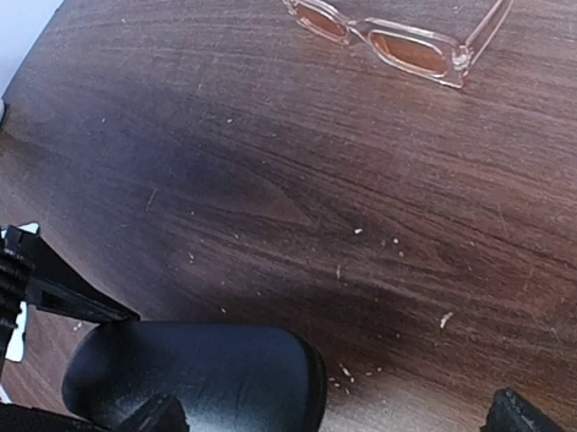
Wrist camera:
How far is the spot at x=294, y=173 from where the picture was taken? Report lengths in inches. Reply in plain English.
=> Close to 10.0in.
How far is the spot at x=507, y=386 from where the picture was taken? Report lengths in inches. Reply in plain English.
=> Close to 6.5in.
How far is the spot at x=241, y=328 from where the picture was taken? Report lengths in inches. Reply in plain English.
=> Close to 6.8in.
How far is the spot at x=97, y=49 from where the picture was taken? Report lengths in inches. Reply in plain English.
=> Close to 17.1in.
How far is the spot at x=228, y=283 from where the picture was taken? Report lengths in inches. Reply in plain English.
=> Close to 9.8in.
